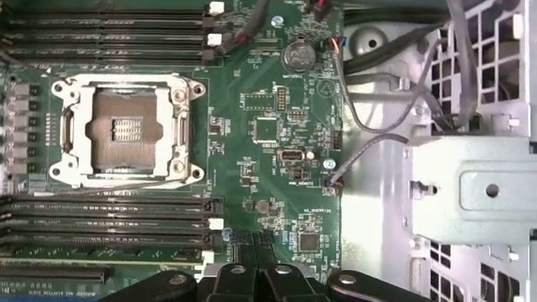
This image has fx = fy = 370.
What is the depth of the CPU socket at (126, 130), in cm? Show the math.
True span ≈ 8.5 cm
Edge pixels: (60, 130), (189, 131)
Span in the image = √((189 − 60)² + (131 − 130)²) = 129 px
Distance = focal length × true span ÷ span in the image = 370 × 8.5 ÷ 129 = 24.4 cm
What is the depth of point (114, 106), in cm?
24.6
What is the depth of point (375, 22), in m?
0.268
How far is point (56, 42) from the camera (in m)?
0.247
